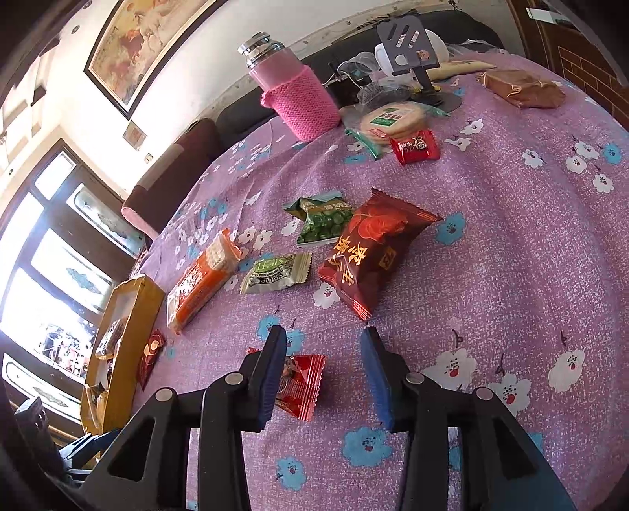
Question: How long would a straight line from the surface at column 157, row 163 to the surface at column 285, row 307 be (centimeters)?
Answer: Approximately 164.3 centimeters.

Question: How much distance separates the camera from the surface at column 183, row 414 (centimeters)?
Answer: The depth is 6.1 centimeters.

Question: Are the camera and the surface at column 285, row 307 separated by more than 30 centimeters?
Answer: No.

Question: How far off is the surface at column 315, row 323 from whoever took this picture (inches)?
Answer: I'd estimate 6.0 inches.

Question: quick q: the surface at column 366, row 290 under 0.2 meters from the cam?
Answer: Yes.

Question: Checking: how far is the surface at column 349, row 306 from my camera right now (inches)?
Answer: The surface at column 349, row 306 sits about 5.5 inches away.

